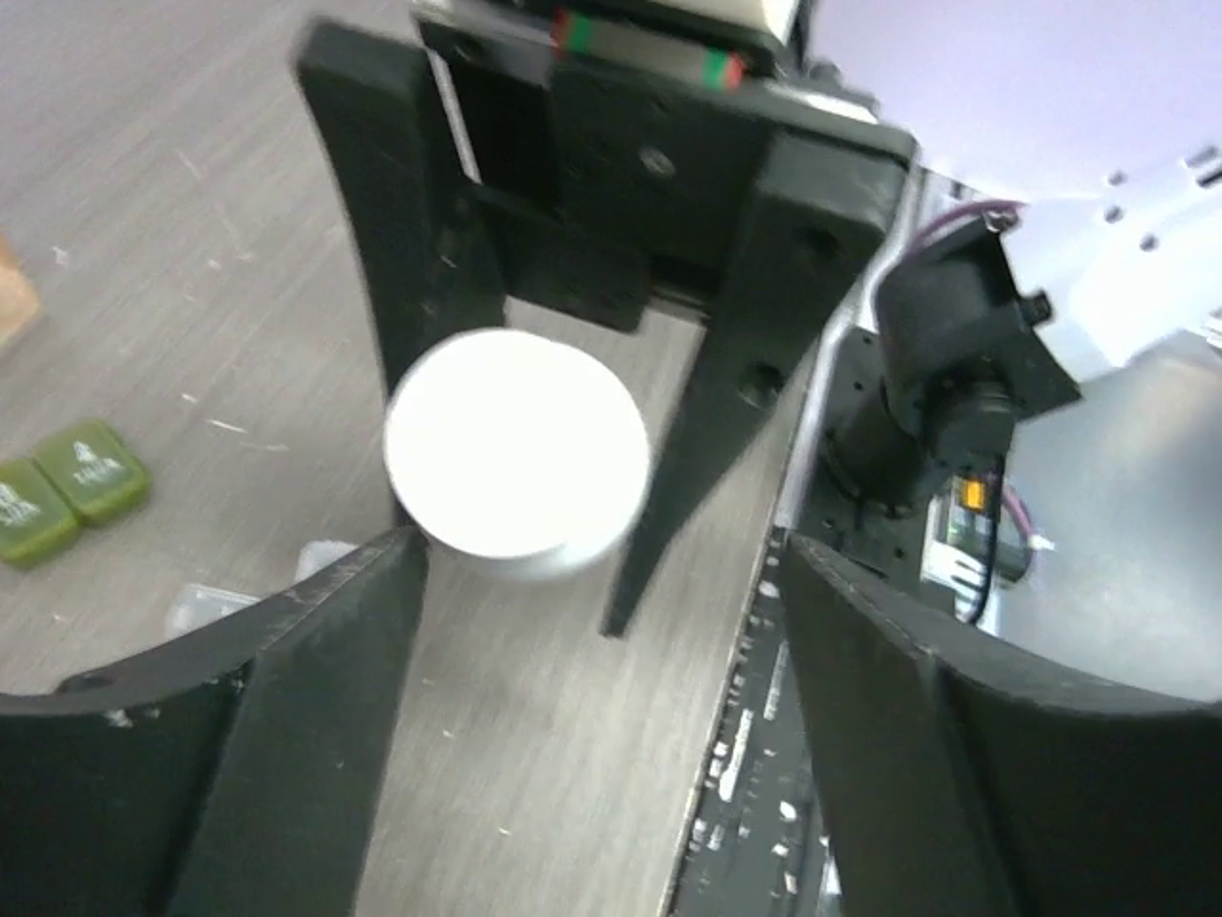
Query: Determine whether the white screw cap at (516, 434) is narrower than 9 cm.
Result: yes
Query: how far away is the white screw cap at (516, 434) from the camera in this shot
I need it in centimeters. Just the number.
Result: 12.8
